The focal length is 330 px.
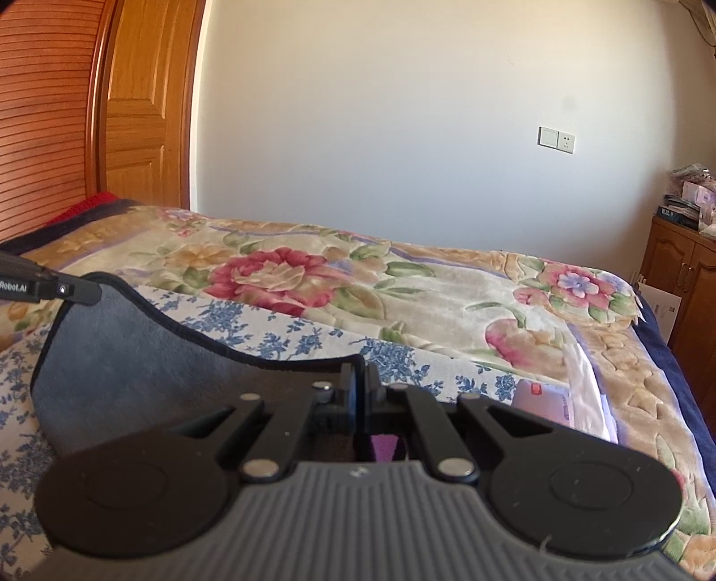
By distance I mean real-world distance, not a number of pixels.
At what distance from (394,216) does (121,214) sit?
113.3cm

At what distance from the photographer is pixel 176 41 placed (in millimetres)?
1215

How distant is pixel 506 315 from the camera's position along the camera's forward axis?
0.499 metres

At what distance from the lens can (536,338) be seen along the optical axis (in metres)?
0.435

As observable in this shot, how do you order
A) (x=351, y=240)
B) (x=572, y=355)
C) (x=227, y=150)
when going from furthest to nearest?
(x=227, y=150) > (x=351, y=240) > (x=572, y=355)

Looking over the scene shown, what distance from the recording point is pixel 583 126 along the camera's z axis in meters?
1.060

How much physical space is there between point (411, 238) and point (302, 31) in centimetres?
120.2

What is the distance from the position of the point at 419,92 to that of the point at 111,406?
4.910 feet

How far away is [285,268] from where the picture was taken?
2.071 ft

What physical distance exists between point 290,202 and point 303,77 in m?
0.649

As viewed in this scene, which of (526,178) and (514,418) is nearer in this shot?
(514,418)

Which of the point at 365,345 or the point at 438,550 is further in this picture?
the point at 365,345

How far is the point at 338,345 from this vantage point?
0.367 m

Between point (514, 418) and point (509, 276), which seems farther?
point (509, 276)

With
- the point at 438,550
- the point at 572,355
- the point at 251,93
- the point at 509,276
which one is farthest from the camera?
the point at 251,93

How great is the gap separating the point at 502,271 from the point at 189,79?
1.895m

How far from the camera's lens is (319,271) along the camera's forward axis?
62.3cm

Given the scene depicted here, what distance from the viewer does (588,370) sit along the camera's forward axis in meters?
0.180

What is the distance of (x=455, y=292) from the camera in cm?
57.6

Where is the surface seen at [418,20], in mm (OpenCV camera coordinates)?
(259, -1221, 1096)

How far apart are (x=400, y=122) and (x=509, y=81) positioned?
0.535 metres

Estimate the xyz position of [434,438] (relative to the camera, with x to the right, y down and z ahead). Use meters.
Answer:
(0.016, 0.032, 0.066)

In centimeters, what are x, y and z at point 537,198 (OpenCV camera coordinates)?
(77.0, -41.3, 125.7)
